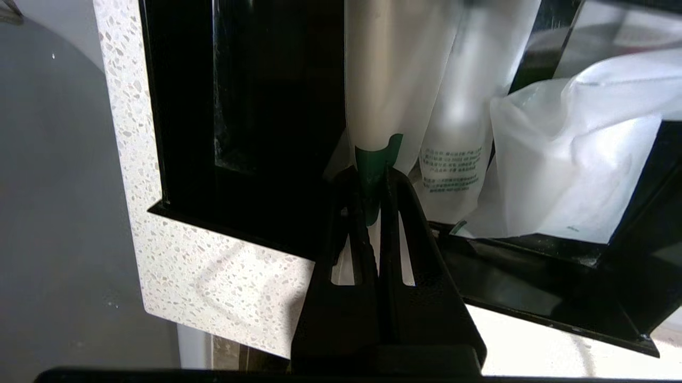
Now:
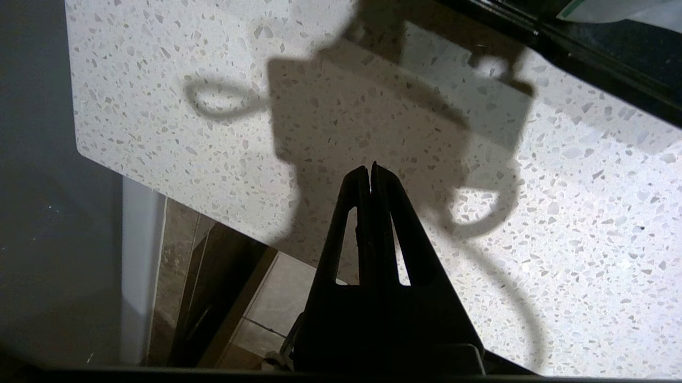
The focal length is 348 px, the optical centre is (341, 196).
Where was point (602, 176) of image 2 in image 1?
hidden
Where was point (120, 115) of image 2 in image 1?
[174, 287]
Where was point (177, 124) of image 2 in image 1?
[216, 289]
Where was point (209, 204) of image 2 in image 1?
[248, 338]
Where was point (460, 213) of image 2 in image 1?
hidden
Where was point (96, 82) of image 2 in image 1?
[155, 269]
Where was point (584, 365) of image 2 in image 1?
out of view
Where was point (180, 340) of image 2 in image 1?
out of view
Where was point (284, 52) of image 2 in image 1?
hidden
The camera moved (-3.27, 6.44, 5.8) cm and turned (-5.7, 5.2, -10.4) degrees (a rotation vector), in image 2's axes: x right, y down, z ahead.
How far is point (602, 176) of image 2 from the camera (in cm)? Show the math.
Match in image 1: hidden, so can't triangulate
Depth ≈ 15.9 cm
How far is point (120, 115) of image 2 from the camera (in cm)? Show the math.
Match in image 1: (174, 287)
Lens distortion: small
With the camera's turn undone = (174, 287) rotated by (5.7, -5.2, 10.4) degrees = (125, 219)
Parallax in y = 219 − 115 = 104 px
Pixels from centre = 219 − 196 = 23 px
Depth = (focal length × move down − pixels from centre × move ahead) ÷ parallax = (348 × 6.44 − 23 × 5.8) ÷ 104 = (2241.12 − 133.4) ÷ 104 = 2107.72 ÷ 104 = 20.3 cm
